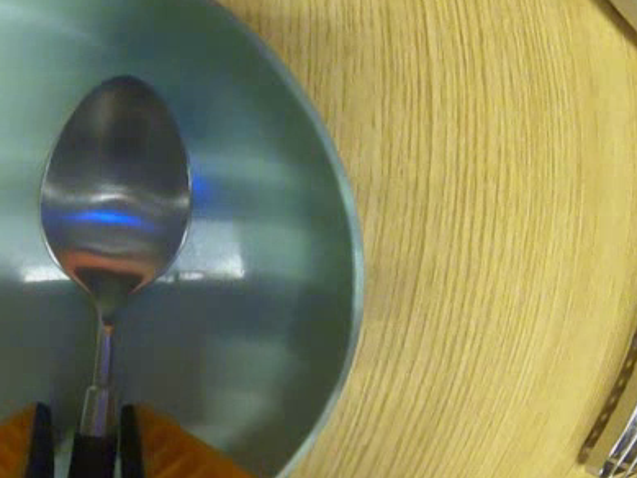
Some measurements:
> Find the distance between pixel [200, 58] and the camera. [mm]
129 mm
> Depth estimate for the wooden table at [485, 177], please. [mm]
193 mm
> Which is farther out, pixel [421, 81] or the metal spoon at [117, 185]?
pixel [421, 81]
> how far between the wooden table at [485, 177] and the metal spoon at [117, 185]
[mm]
132 mm
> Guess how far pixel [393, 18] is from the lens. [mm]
174 mm
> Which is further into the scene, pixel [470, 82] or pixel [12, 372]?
pixel [470, 82]
